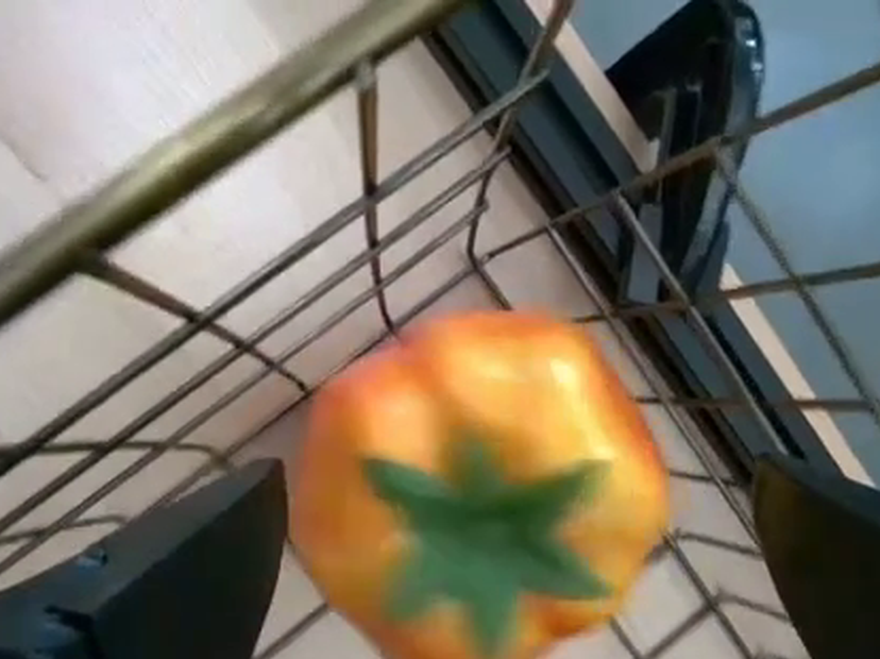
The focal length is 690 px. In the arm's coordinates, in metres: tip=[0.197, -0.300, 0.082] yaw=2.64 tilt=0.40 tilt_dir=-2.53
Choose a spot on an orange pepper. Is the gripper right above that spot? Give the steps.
Orange pepper: at (481, 494)
Going straight down, the gripper lands at: (508, 496)
Gap right in the picture: about -0.004 m
Gap up in the picture: about 0.000 m
Picture right, in the arm's axes = (cos(yaw), sin(yaw)) = (cos(2.64), sin(2.64)) = (-0.877, 0.481)
Picture up, in the arm's axes = (-sin(yaw), cos(yaw)) = (-0.481, -0.877)
Move = gap right * picture right + gap up * picture up = -0.004 * (-0.877, 0.481) + 0.000 * (-0.481, -0.877) = (0.004, -0.002) m
Goal = tip + move = (0.197, -0.300) + (0.004, -0.002) = (0.201, -0.302) m
Distance to move = sqrt(0.004^2 + (-0.002)^2) = 0.004 m
Lined up (within 0.02 m)? 0.004 < 0.02, so yes
